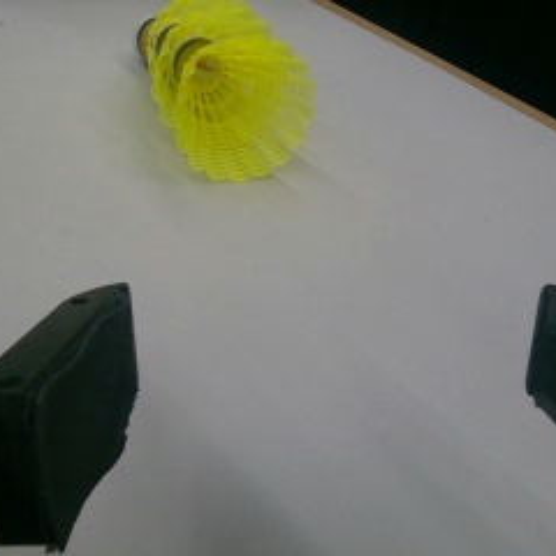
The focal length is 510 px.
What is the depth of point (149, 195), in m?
0.21
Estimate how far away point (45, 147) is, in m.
0.21
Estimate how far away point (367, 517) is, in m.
0.13
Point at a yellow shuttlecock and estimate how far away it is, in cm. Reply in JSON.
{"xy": [232, 86], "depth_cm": 23.9}
